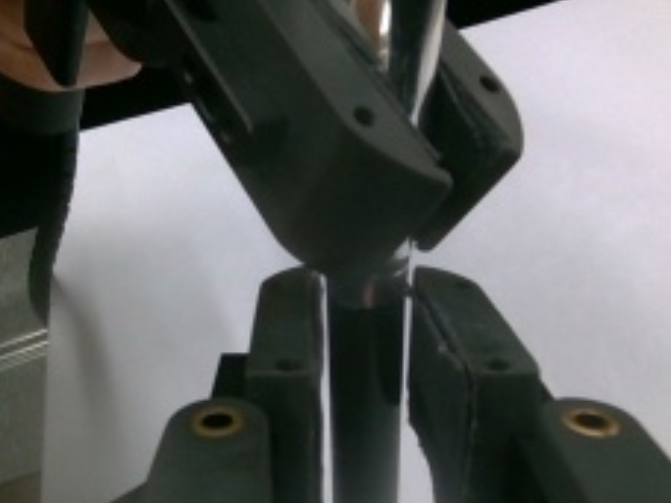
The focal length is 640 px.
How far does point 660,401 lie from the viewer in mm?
208

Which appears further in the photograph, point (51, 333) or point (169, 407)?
point (51, 333)

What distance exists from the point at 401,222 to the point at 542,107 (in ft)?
1.107

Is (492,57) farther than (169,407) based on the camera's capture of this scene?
Yes

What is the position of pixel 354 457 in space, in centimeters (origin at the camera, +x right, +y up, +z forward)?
(0.3, -3.0, 9.3)

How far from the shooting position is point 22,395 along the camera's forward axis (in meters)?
1.274

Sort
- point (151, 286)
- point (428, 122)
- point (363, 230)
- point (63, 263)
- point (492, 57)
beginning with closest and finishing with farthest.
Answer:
point (363, 230), point (428, 122), point (151, 286), point (63, 263), point (492, 57)

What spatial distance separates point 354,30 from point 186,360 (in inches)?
7.66

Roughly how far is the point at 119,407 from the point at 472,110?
203 millimetres

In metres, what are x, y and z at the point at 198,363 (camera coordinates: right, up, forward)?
(-0.055, -0.045, 0.253)

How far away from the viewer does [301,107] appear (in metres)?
0.075

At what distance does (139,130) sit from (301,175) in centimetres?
39.5

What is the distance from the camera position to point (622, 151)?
327 mm

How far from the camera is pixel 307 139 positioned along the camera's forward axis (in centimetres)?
7.5

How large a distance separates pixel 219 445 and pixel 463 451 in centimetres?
2.8

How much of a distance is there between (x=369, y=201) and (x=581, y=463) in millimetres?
35

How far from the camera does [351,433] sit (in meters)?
0.091

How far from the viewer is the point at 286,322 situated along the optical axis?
83mm

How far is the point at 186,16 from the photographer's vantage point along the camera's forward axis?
82 millimetres

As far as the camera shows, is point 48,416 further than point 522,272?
No

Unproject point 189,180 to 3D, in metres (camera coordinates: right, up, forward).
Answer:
(-0.085, 0.041, 0.372)

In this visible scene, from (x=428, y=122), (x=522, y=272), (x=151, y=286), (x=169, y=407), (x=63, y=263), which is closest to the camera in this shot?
(x=428, y=122)

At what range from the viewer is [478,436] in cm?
7.2
